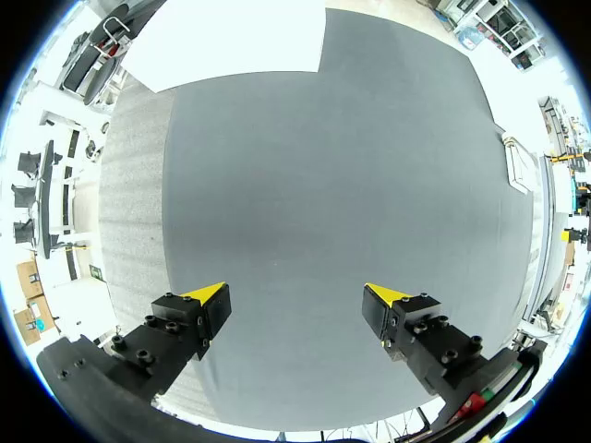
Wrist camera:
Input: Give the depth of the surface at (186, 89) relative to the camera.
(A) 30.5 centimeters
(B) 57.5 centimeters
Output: (A)
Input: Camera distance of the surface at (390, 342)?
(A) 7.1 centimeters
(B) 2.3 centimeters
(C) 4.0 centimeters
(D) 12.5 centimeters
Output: (A)
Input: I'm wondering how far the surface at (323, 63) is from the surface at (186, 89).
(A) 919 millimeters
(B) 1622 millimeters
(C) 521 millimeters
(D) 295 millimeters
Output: (D)
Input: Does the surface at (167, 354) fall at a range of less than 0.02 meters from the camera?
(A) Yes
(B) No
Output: (B)
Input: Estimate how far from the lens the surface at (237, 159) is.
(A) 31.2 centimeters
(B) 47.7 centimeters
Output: (A)
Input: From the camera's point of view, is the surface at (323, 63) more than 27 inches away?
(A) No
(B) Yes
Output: (A)
